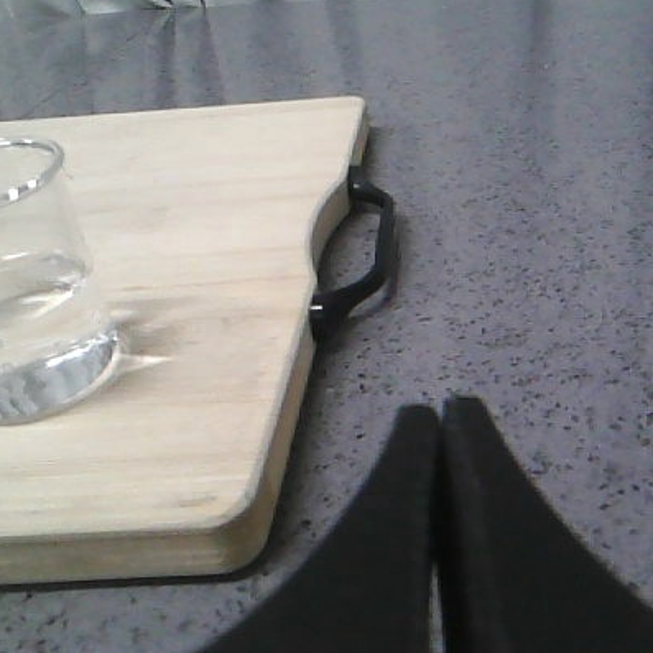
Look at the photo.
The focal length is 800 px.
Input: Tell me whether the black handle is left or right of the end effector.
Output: left
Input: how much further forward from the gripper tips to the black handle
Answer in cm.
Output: 13.5 cm
